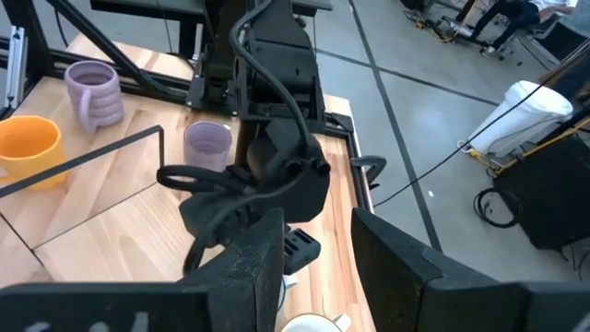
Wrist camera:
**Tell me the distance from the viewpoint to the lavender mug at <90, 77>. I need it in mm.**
571 mm.

